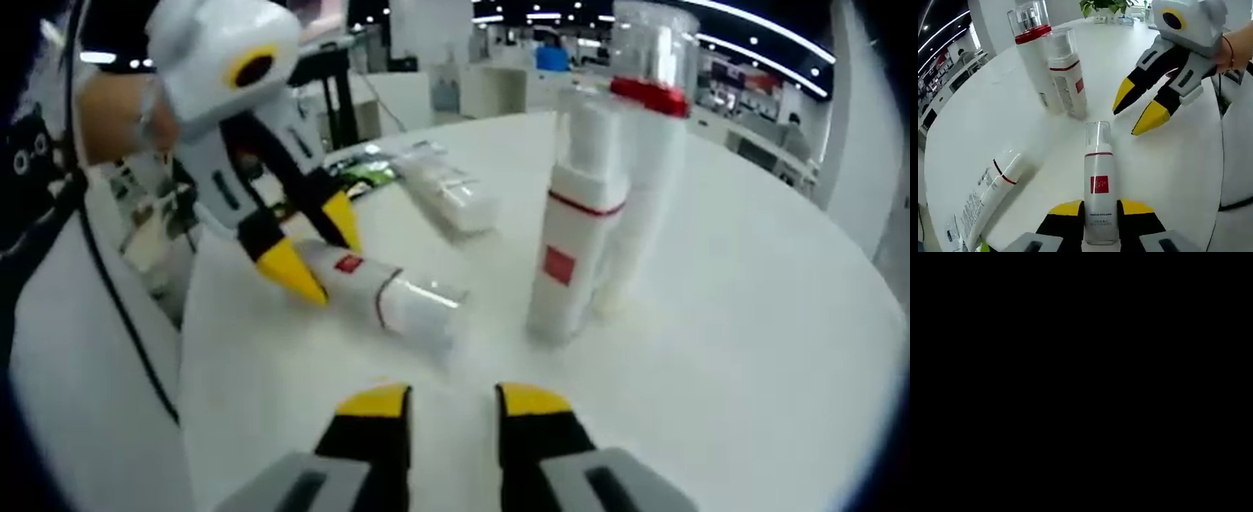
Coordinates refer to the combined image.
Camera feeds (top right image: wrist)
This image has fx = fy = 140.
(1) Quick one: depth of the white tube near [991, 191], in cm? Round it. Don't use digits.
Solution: Twelve centimetres
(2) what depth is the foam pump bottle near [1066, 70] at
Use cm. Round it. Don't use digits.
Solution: Thirteen centimetres
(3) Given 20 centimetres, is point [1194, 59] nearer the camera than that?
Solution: Yep
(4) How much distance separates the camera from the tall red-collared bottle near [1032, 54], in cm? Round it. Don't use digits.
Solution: Fourteen centimetres
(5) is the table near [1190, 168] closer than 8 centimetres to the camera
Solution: Nope
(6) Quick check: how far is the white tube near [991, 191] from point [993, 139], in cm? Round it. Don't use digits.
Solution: Eleven centimetres
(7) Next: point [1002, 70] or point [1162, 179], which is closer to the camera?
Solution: Point [1162, 179]
